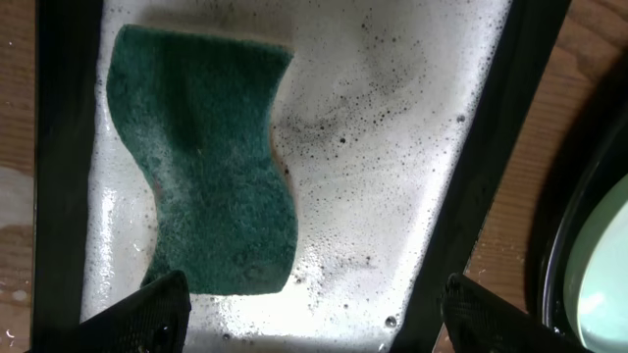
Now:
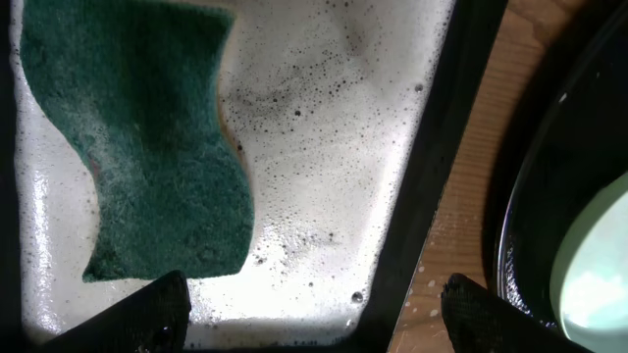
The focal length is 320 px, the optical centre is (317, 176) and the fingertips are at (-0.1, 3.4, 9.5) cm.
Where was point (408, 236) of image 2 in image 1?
[447, 263]
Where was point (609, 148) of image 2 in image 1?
out of view
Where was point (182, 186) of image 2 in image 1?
[235, 207]
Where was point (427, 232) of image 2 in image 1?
[467, 261]
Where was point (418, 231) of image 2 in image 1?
[457, 259]
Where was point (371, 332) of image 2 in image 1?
out of view
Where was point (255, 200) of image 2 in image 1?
[299, 222]
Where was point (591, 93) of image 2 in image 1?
out of view
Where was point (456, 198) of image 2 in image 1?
[495, 227]
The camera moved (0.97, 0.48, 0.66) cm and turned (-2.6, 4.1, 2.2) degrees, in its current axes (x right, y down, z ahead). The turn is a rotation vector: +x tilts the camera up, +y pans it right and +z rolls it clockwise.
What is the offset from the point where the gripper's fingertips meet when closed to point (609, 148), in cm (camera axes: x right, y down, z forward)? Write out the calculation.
Same point in image 1: out of view, so can't triangulate
Depth ≈ 20.9 cm
Right of the camera ≈ 19.4 cm
Down from the camera ≈ -1.9 cm
From the fingertips = (right, down, depth) - fingertips = (19.4, -1.9, 20.9) - (-0.1, 3.4, 9.5) = (19.5, -5.3, 11.4) cm
Is that point where the fingertips would close? no
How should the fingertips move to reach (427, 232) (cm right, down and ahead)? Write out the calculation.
Same point in image 1: (467, 261)
Lens distortion: small
Corrected for the turn = (467, 261) rotated by (2.6, -4.1, -2.2) degrees = (441, 238)
Disparity in x = 441 - 427 = 14 px
Pixels from centre = 441 - 317 = 124 px
Depth = (focal length · move right - pixels from centre · move ahead) / disparity = (320 · 0.97 - 124 · 0.66) / 14 = (310.4 - 81.84) / 14 = 228.56 / 14 = 16.3 cm
Right of the camera = (x - centre x) · depth / focal length = (427 - 317) · 16.3 / 320 = 5.6 cm
Down from the camera = (y - centre y) · depth / focal length = (232 - 176) · 16.3 / 320 = 2.9 cm
From the fingertips = (right, down, depth) - fingertips = (5.6, 2.9, 16.3) - (-0.1, 3.4, 9.5) = (5.7, -0.5, 6.8) cm
Is that point where the fingertips would close? no
